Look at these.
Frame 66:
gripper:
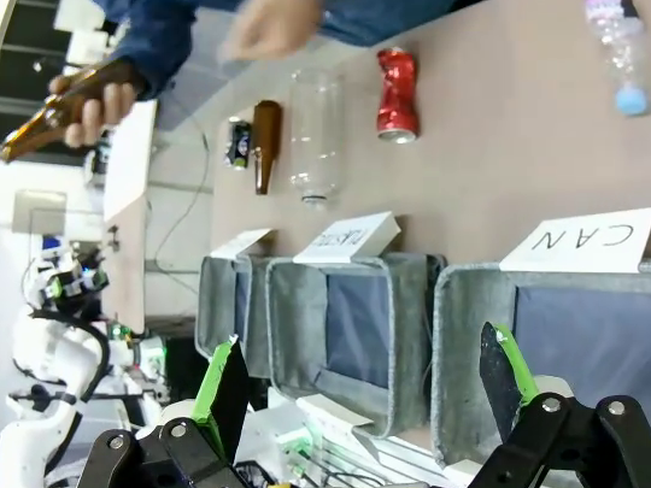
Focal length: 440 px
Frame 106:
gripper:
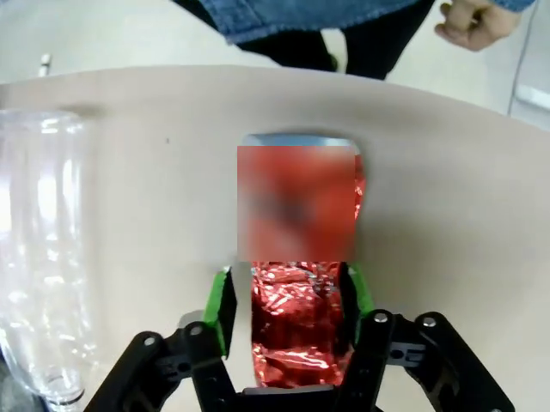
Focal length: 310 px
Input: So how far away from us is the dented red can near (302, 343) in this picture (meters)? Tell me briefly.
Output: That's 0.136 m.
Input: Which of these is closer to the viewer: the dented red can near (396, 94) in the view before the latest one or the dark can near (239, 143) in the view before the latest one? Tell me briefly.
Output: The dented red can, by the look of it.
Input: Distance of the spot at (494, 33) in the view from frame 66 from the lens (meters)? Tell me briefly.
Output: 0.484 m or so.
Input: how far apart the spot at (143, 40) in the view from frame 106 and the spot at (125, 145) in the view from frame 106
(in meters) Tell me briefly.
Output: Straight line: 1.246 m.
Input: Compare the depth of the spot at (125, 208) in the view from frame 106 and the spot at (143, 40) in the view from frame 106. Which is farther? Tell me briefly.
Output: The spot at (143, 40) in the view from frame 106, by depth.
